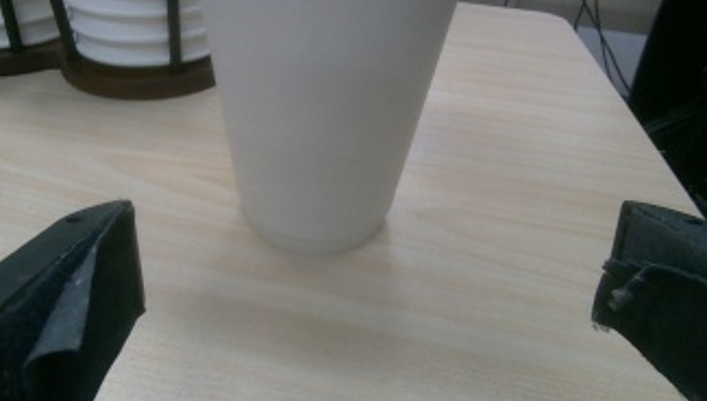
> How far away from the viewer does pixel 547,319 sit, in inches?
6.3 in
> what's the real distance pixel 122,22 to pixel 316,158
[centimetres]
16.4 cm
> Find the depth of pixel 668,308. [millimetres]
79 mm
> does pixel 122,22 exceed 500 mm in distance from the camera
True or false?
False
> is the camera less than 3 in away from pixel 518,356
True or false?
False
